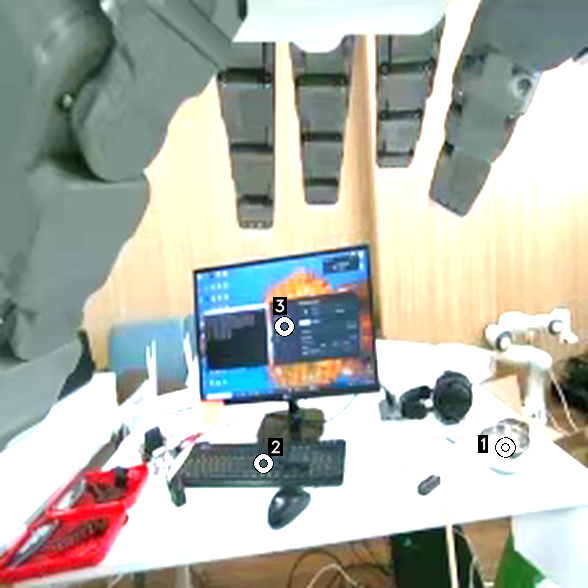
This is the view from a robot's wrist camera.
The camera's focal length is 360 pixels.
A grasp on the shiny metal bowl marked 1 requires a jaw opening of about 114 mm.
